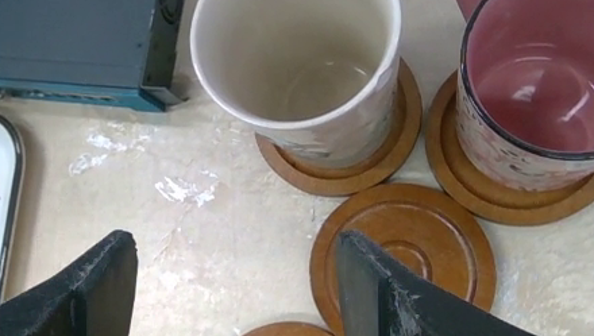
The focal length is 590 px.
**Is the cream cup at pixel (300,35) farther from the camera than the spot at (341,112), or is it the other way around?**
The cream cup at pixel (300,35).

**What is the true 3D distance from the pink-inside cup at pixel (577,64) to the cream cup at pixel (300,35) in cm?**
Around 15.5 cm.

**Is the pink-inside cup at pixel (577,64) more than 20 cm from where the picture was taken?**
Yes.

**Tell me the distance from the viewpoint to the spot at (128,151). Use cm.**
Around 42.4 cm.

**From where this photo was taken, how far away is the spot at (2,19) in cm?**
Around 41.8 cm.

**Is the spot at (65,139) nearer than 100 cm to the camera or not?**
Yes.

